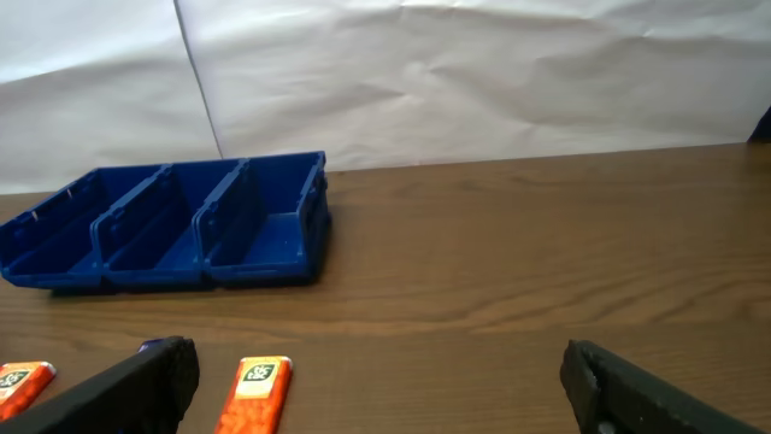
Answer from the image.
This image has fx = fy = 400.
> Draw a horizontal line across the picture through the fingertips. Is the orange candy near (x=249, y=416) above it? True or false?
False
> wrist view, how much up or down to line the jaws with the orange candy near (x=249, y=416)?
157 mm down
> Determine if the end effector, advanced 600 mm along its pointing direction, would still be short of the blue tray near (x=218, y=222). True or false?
False
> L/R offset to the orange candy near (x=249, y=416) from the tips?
88 mm left
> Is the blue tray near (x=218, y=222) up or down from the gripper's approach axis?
Down
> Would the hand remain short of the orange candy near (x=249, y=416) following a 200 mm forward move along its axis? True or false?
False
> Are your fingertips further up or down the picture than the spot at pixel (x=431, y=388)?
Up
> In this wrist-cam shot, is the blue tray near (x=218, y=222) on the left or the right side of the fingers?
Left
